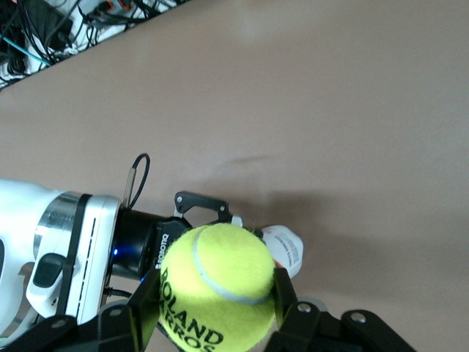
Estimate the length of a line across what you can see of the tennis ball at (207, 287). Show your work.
Actual size ~ 5.3 cm
Edge pixels: (160, 287), (271, 287)
Apparent size = 271 - 160 = 111 px
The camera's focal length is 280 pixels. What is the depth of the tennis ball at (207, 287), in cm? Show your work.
Distance = focal length * actual size / apparent size = 280 * 5.3 / 111 = 13.4 cm
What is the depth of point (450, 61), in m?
0.313
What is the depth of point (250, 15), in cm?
43.4
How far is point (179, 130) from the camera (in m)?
0.504
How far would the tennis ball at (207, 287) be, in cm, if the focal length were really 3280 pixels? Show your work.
Distance = focal length * actual size / apparent size = 3280 * 5.3 / 111 = 156.6 cm
